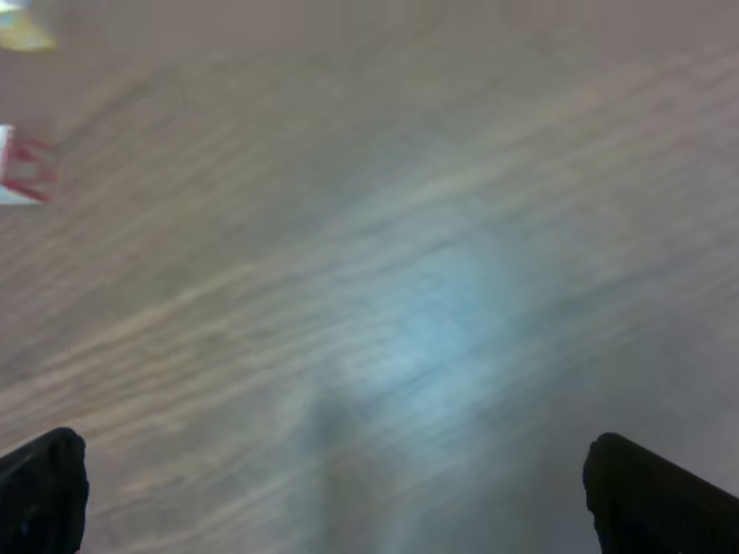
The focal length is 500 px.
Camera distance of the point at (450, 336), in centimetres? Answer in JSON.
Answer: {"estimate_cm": 19.0}
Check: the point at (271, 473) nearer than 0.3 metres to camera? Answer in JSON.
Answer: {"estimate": true}
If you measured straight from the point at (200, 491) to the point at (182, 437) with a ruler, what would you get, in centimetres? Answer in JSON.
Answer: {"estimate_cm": 2.3}
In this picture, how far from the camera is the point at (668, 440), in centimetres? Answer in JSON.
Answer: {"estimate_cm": 16.8}
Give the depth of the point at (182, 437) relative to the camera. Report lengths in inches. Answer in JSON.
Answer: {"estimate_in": 8.0}
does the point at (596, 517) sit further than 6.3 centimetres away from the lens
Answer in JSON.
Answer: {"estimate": true}
